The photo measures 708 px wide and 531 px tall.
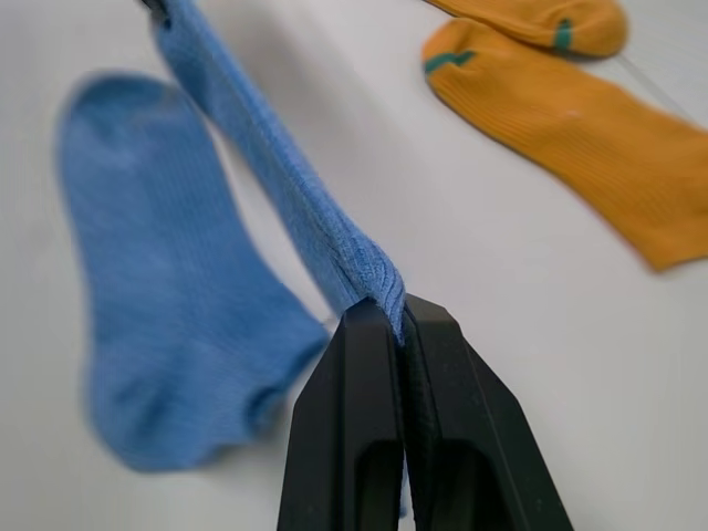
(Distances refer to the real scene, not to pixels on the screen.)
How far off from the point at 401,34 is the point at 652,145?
160mm

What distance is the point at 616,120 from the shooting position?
0.230 metres

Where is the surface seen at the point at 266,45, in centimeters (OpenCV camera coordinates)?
(-5.5, -13.8, 27.0)

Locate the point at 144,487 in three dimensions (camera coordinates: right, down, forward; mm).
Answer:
(-75, 79, 153)

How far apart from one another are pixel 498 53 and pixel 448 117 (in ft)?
0.186

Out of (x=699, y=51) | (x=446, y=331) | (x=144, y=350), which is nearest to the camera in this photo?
(x=446, y=331)

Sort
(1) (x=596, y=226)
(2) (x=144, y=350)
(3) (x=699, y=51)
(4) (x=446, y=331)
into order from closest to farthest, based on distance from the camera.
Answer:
(4) (x=446, y=331) → (2) (x=144, y=350) → (1) (x=596, y=226) → (3) (x=699, y=51)

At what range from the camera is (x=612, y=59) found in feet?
0.864

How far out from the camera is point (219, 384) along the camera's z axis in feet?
0.530

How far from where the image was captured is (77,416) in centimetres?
16.5

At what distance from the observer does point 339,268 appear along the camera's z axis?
0.370 feet

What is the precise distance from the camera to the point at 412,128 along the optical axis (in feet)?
0.775

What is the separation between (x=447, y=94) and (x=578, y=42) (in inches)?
3.62

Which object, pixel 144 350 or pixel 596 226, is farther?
pixel 596 226

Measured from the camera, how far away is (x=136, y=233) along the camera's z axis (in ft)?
0.639

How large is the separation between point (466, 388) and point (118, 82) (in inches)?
10.35

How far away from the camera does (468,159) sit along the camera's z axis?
226 mm

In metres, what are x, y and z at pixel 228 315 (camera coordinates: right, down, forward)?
(-0.051, 0.021, 0.176)

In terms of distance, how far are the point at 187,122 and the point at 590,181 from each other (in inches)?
8.33

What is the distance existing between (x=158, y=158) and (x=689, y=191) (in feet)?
0.859

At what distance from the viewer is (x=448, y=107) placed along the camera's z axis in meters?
0.245

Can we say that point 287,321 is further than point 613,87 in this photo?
No

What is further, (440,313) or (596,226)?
(596,226)
